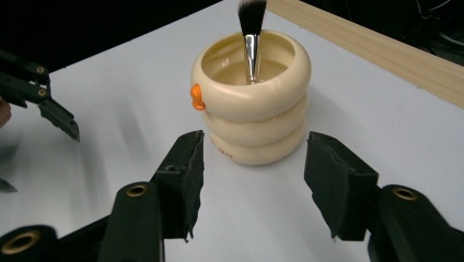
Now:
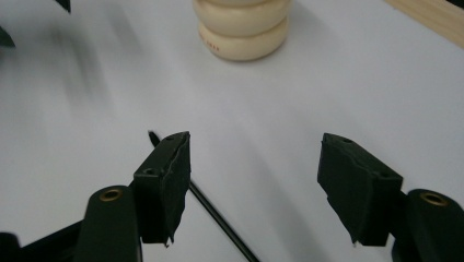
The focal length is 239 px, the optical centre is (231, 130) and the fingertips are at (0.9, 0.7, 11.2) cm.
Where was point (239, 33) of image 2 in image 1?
[252, 143]
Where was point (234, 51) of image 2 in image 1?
[249, 157]
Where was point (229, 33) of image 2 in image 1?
[243, 143]
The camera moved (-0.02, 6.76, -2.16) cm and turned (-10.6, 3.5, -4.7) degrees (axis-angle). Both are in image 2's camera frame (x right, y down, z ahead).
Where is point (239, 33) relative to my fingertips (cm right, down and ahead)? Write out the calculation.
In image 1: (252, 143)
Lens distortion: small
Corrected for the turn = (252, 143) rotated by (10.6, -3.5, 4.7) degrees = (238, 100)
Parallax in y = 100 - 33 = 67 px
Pixels from centre = 100 - 130 = -30 px
Depth = (focal length * move down - pixels from centre * move ahead) / parallax = (239 * 6.76 - (-30) * (-2.16)) / 67 = (1615.64 - 64.8) / 67 = 1550.84 / 67 = 23.1 cm
Right of the camera: about 0.7 cm
Down from the camera: about -9.5 cm
Offset = (right, down, depth) - fingertips = (0.7, -9.5, 23.1) - (0.9, 0.7, 11.2) = (-0.2, -10.2, 11.9) cm
Would the fingertips close on that exact spot? no
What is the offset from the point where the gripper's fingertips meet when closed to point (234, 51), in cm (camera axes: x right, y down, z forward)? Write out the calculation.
In image 1: (249, 157)
Lens distortion: small
Corrected for the turn = (249, 157) rotated by (10.6, -3.5, 4.7) degrees = (234, 113)
Parallax in y = 113 - 51 = 62 px
Pixels from centre = 113 - 130 = -17 px
Depth = (focal length * move down - pixels from centre * move ahead) / parallax = (239 * 6.76 - (-17) * (-2.16)) / 62 = (1615.64 - 36.72) / 62 = 1578.92 / 62 = 25.5 cm
Right of the camera = (x - centre x) * depth / focal length = (234 - 231) * 25.5 / 239 = 0.3 cm
Down from the camera = (y - centre y) * depth / focal length = (51 - 130) * 25.5 / 239 = -8.4 cm
Offset = (right, down, depth) - fingertips = (0.3, -8.4, 25.5) - (0.9, 0.7, 11.2) = (-0.6, -9.1, 14.3) cm
Would the fingertips close on that exact spot? no
